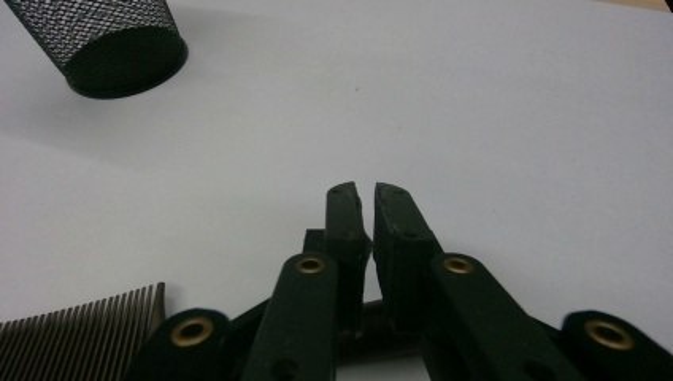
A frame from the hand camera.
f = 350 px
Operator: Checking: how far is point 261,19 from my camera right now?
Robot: 28.1cm
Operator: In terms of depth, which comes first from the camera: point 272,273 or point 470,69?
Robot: point 272,273
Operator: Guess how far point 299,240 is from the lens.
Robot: 15.5cm
